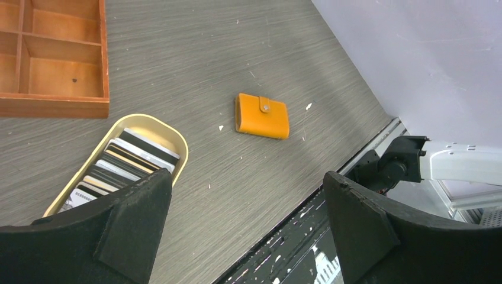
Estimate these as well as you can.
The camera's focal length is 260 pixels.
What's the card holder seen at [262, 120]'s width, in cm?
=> 7.5 cm.
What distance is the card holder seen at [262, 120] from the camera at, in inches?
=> 18.3 in.
